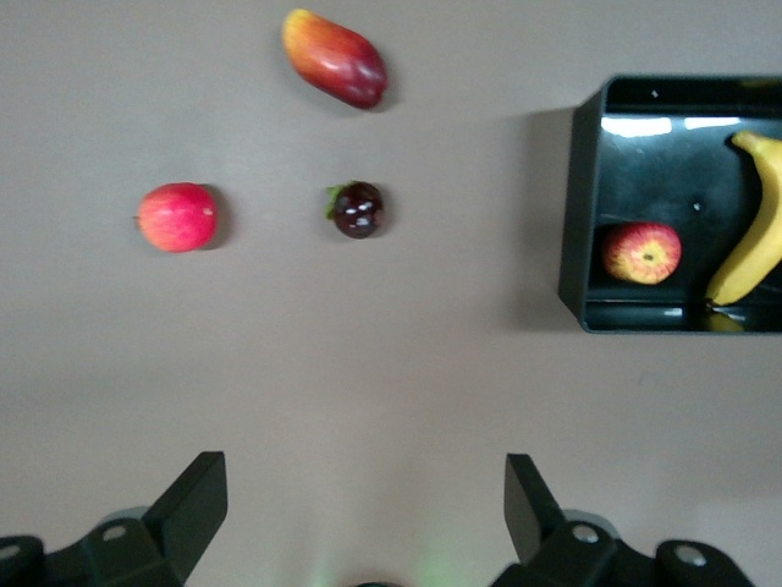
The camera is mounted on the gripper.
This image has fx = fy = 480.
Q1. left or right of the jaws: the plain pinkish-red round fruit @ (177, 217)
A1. left

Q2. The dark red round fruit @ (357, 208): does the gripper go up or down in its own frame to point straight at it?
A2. up

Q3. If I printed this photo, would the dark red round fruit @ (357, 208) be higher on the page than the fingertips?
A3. yes

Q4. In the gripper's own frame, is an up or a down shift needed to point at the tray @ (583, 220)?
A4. up

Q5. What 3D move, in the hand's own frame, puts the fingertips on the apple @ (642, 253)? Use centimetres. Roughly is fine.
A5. 27 centimetres to the right / 8 centimetres up / 33 centimetres forward

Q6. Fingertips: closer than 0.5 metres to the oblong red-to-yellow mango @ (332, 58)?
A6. yes

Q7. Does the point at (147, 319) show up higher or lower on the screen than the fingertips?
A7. higher

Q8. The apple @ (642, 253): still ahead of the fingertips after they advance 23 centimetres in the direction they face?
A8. yes

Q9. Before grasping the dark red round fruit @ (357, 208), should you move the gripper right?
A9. no

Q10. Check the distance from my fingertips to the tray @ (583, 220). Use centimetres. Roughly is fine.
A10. about 39 centimetres

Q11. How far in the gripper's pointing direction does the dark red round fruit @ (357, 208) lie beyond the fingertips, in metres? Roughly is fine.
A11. about 0.35 metres

